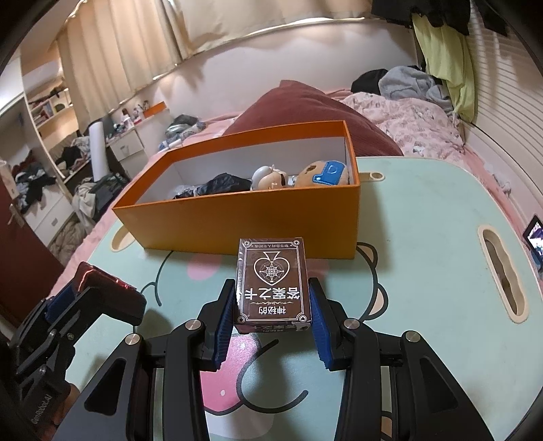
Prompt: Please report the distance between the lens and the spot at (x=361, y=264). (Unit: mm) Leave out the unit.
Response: 148

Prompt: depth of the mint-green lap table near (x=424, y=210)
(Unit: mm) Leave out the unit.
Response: 167

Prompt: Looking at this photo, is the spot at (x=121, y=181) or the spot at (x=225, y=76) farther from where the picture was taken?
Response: spot at (x=121, y=181)

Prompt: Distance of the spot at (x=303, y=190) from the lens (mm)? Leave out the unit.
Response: 114

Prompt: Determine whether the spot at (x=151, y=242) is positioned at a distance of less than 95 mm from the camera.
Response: no

